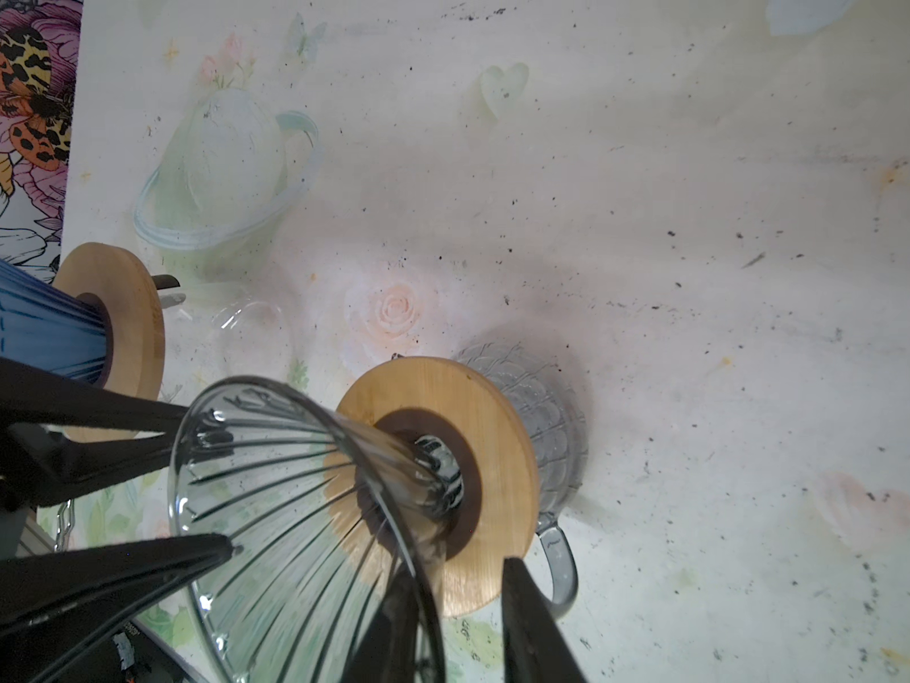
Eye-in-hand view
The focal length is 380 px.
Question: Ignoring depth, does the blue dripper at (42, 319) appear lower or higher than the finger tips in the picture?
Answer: higher

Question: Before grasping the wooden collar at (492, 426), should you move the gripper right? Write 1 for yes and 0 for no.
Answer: 1

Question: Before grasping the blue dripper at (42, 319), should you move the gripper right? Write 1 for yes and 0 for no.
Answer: 0

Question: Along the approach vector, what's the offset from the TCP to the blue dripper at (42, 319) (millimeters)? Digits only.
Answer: 128

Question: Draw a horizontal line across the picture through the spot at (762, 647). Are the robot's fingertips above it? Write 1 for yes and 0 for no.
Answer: 1

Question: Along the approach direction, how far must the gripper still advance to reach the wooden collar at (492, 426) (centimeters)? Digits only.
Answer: 5.7

